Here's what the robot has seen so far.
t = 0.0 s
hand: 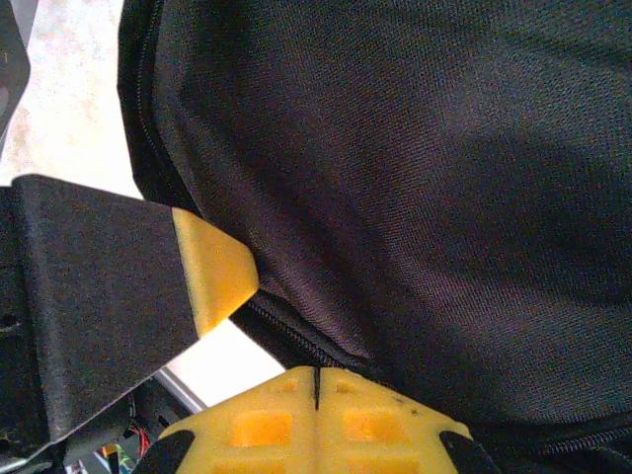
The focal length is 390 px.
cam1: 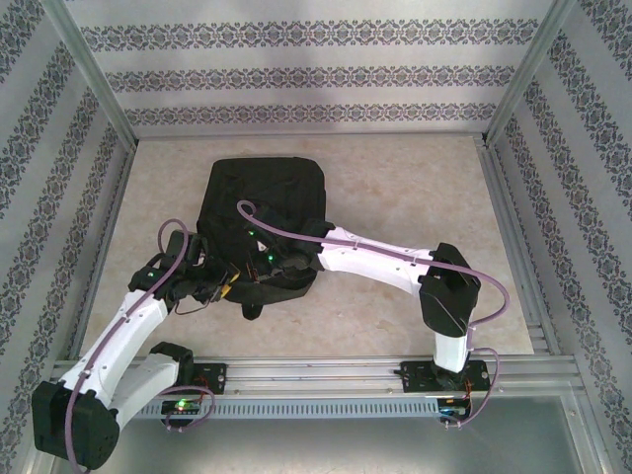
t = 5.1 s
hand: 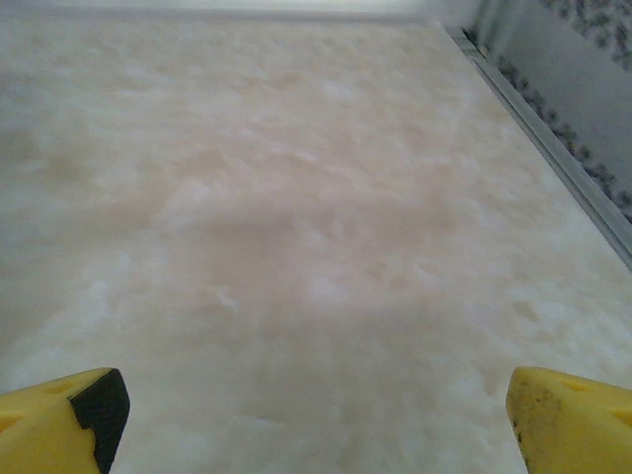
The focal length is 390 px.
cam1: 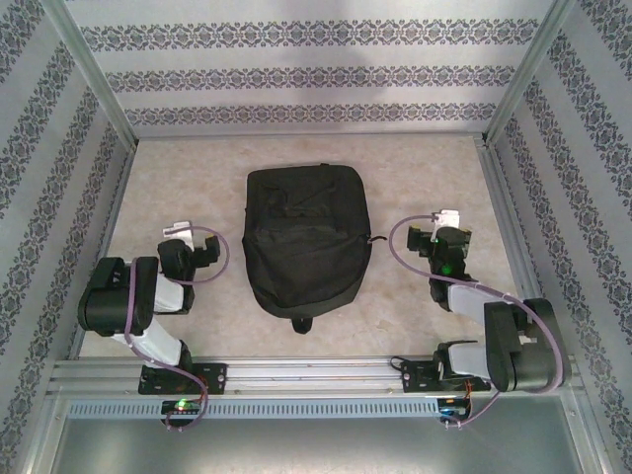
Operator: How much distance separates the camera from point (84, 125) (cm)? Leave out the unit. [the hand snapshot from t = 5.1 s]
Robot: 27.3
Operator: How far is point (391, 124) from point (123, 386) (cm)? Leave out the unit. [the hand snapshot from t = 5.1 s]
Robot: 26.9
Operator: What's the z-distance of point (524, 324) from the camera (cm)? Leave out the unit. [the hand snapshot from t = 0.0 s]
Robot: 11.7
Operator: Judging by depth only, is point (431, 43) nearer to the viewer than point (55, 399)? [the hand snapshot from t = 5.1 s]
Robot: No.
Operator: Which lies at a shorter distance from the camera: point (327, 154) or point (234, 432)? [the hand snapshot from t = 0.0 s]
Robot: point (234, 432)
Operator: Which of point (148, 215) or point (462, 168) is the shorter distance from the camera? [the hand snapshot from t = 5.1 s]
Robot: point (148, 215)
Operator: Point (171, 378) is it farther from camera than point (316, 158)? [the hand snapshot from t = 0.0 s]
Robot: Yes.
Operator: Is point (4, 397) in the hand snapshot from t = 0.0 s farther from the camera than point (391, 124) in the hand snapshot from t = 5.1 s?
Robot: No.
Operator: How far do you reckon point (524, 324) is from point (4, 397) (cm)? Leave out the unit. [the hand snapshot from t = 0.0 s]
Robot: 13.5
